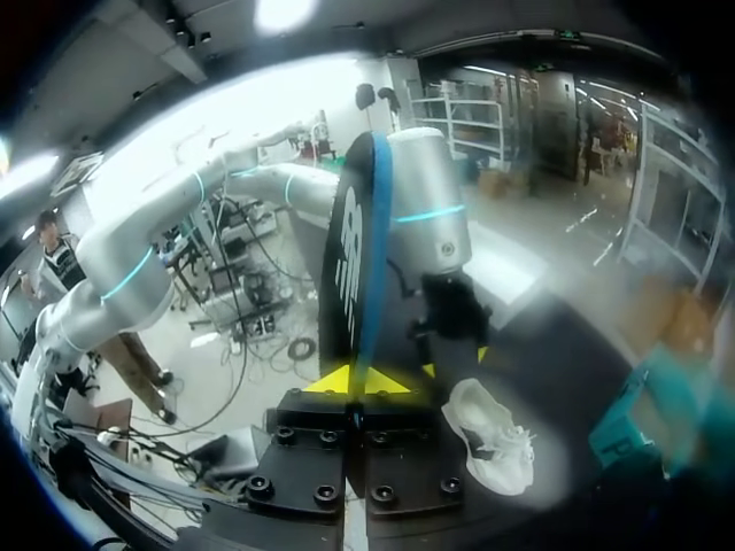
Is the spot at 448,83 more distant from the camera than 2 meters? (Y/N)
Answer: Y.
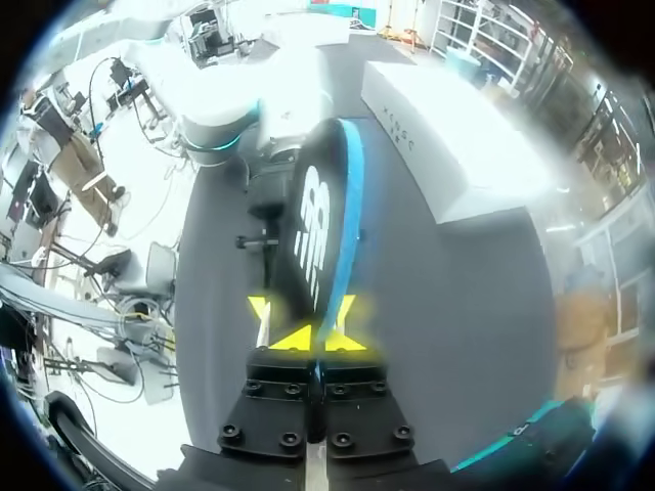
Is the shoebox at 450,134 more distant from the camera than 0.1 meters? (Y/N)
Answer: Y.
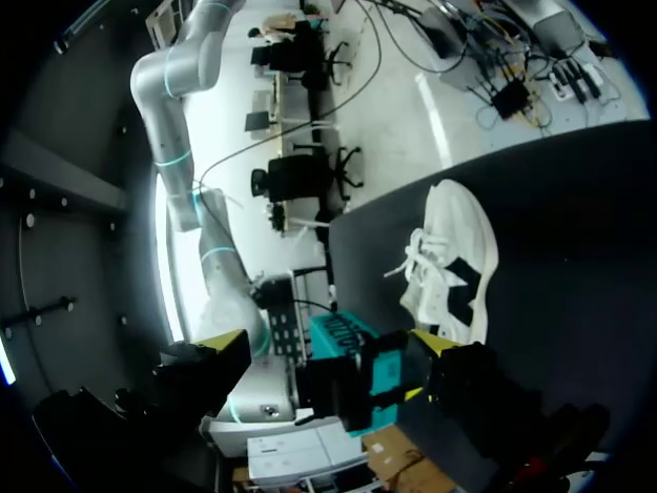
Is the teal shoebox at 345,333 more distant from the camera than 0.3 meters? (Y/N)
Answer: Y.
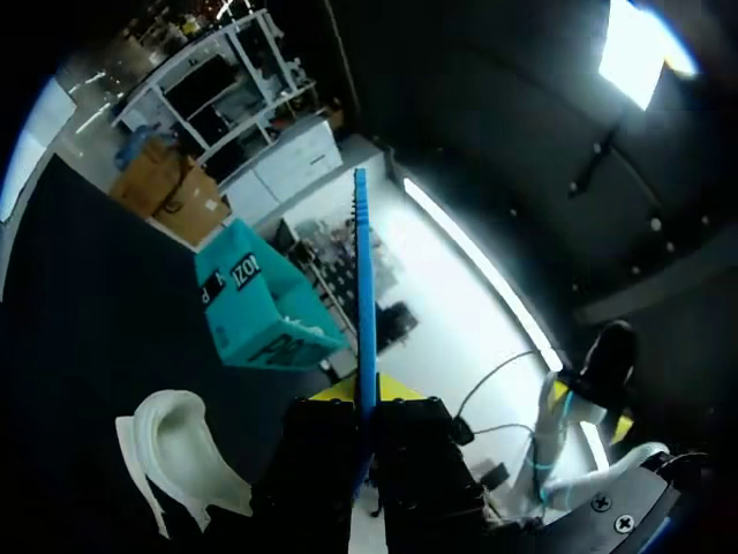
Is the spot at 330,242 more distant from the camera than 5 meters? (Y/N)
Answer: N.
